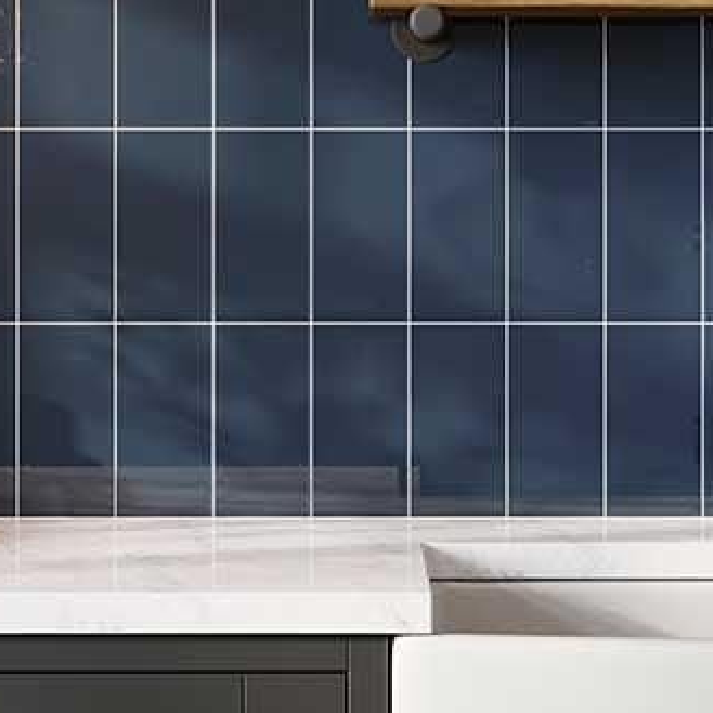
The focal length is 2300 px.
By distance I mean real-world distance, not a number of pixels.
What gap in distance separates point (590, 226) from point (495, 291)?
0.14m

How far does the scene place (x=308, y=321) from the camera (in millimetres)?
2792

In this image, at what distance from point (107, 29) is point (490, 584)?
0.81 meters

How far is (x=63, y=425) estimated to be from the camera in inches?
110

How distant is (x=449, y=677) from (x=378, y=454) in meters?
0.66

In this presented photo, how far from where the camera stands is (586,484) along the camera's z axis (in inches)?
110

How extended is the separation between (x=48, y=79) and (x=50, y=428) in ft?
1.39

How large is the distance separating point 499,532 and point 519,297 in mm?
302

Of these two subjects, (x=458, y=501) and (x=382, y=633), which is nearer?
(x=382, y=633)

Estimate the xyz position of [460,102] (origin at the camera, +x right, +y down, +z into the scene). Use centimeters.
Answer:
(13, -31, 278)

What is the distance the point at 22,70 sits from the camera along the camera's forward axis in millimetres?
2775

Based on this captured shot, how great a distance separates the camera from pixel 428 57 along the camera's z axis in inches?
109

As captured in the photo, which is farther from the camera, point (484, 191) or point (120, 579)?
point (484, 191)

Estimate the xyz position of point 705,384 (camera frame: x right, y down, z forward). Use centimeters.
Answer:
(42, 3, 280)

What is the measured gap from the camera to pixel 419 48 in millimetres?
2740

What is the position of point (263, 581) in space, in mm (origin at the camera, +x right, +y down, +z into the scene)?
(-92, 222, 2287)

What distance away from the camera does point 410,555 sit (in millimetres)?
2460

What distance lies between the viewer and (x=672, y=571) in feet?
8.39

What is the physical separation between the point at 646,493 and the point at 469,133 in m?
0.49

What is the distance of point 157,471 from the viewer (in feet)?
9.19

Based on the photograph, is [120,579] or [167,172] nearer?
[120,579]
